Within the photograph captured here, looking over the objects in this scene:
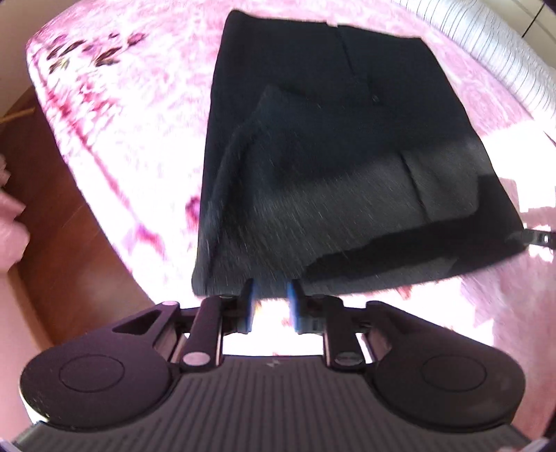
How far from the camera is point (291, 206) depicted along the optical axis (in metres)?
0.24

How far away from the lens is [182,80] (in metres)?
0.29

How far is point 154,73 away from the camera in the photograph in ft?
0.97

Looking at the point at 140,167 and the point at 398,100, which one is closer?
the point at 140,167

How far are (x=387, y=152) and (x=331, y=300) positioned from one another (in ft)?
0.75

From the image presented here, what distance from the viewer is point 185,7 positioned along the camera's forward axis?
37.4 cm

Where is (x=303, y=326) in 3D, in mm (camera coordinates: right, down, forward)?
(12, 42, 98)

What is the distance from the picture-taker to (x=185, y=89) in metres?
0.29

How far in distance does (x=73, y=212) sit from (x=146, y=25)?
0.72 metres

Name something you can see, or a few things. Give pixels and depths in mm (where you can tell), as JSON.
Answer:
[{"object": "pink bedspread", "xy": [146, 115], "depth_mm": 269}, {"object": "white striped pillow", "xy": [503, 52]}, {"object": "black garment", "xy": [330, 156], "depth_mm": 261}]

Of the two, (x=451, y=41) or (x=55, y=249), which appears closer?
(x=451, y=41)

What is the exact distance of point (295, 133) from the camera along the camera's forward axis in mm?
267

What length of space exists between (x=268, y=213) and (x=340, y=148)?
0.11m

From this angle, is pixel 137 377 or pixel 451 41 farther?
pixel 451 41

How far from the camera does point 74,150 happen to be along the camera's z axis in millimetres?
252

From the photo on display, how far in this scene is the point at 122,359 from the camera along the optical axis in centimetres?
5.3

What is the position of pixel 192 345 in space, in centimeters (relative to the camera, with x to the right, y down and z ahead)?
(-2.3, 3.5, 6.6)

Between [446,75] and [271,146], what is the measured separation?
39.1 centimetres
